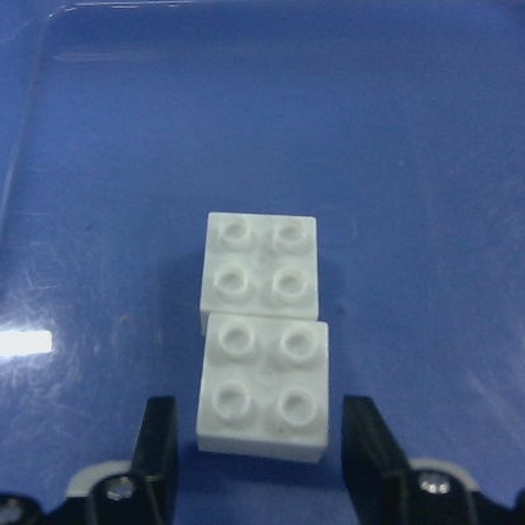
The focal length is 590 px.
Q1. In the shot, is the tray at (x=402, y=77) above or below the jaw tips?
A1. above

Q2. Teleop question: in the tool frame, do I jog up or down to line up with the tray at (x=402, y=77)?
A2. up

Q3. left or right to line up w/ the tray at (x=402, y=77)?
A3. right

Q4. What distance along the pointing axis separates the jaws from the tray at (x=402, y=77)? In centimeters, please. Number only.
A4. 8.1

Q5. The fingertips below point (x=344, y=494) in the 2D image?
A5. no

